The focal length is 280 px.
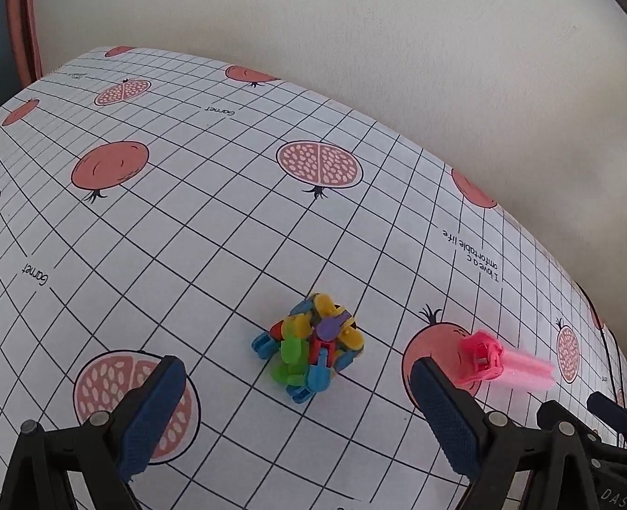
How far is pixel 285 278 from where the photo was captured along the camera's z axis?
6.48 inches

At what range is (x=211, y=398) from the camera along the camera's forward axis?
119 millimetres

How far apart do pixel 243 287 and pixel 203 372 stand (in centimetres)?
5.2

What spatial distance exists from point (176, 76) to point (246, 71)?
0.09m

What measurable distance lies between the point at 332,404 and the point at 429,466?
0.08m

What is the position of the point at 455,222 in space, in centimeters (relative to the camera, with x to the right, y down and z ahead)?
(12.9, -3.2, 23.5)

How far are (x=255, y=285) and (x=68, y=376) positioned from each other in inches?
4.87

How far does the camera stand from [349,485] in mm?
110

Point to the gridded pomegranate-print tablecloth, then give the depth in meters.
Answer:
[186,220], 0.168 meters

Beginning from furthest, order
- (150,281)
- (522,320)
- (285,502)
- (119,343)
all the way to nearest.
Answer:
1. (522,320)
2. (150,281)
3. (119,343)
4. (285,502)

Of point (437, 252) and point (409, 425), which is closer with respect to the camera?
point (409, 425)

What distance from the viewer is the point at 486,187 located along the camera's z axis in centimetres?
34.6

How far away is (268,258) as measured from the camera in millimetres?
168

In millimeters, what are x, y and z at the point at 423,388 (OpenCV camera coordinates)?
(43, 49, 93)

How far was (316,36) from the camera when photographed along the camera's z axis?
304mm

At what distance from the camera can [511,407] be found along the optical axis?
154 mm

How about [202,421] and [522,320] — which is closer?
[202,421]

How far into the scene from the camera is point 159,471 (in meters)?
0.09
